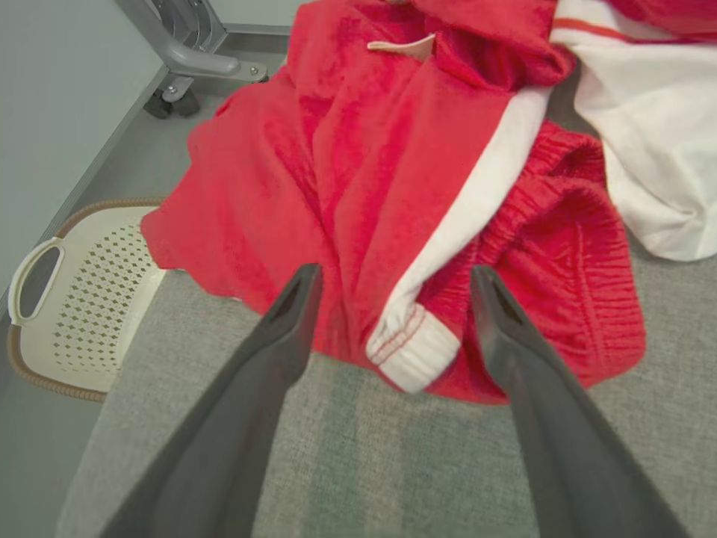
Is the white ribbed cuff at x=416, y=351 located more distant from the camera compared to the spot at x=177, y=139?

no

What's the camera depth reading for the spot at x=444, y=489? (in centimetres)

roughly 12.3 cm

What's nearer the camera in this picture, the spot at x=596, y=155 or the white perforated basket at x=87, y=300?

the spot at x=596, y=155

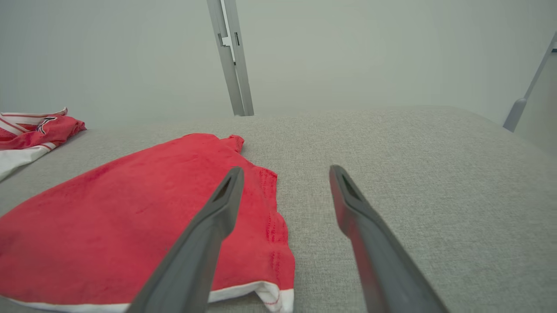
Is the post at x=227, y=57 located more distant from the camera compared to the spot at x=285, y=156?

yes

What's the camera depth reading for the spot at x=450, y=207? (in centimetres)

roughly 21.3 cm

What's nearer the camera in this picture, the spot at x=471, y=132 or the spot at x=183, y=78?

the spot at x=471, y=132

